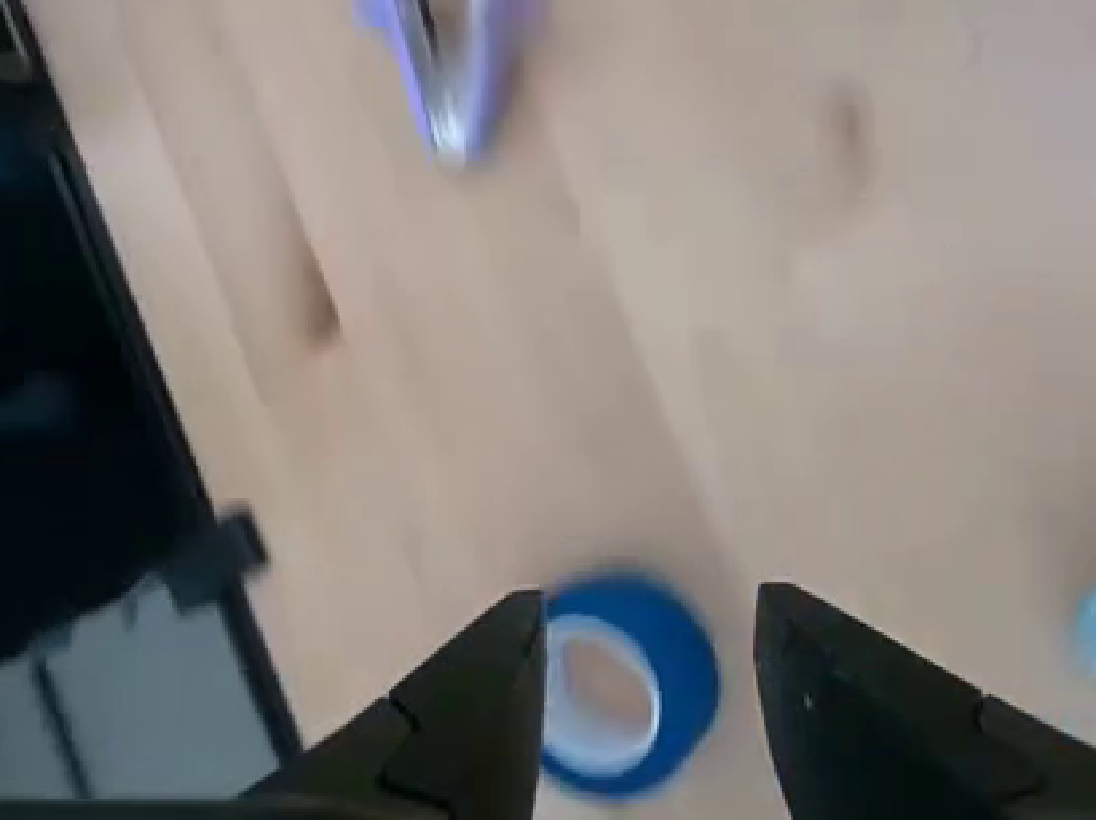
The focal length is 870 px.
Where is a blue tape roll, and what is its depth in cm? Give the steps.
Location: (617, 612)
Edges: (628, 798), (636, 578)
Apparent span = sqrt((636 - 628)^2 + (798 - 578)^2) = 220 px
Real span: about 6.0 cm
Depth = focal length * real span / apparent span = 870 * 6.0 / 220 = 23.7 cm
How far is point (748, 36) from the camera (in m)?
0.22
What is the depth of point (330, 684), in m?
0.32
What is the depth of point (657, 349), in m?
0.24
